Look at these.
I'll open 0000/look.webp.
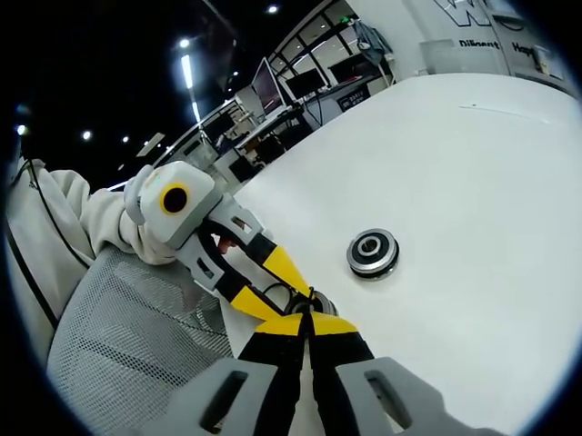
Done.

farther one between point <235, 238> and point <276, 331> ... Point <235, 238>.
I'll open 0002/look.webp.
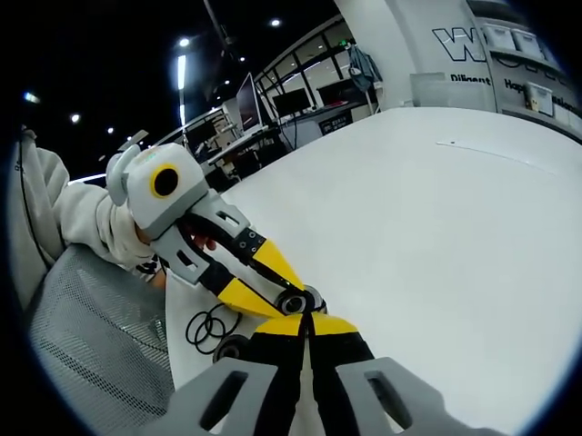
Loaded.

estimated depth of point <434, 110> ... 23.0 inches.
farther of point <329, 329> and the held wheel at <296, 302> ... The held wheel at <296, 302>.
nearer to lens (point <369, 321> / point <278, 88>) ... Point <369, 321>.
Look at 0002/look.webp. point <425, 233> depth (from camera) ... 6.2 inches.
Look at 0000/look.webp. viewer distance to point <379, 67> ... 66.5 inches.
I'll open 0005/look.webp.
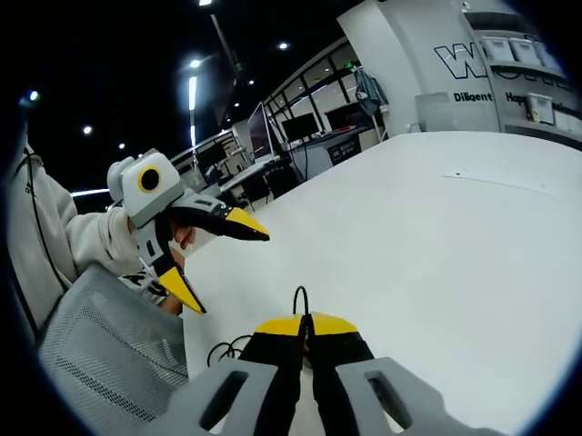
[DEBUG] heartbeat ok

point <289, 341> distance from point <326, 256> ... 8.1 inches.
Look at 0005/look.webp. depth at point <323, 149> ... 80.6 inches.
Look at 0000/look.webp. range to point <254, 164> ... 156.8 inches.
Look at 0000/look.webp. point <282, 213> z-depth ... 12.0 inches.
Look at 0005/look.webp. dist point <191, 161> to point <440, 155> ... 226.9 inches.
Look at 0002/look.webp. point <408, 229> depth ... 6.8 inches.
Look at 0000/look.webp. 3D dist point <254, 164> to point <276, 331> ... 166.7 inches.
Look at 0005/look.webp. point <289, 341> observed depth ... 2.8 inches.
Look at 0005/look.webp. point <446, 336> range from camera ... 4.1 inches.
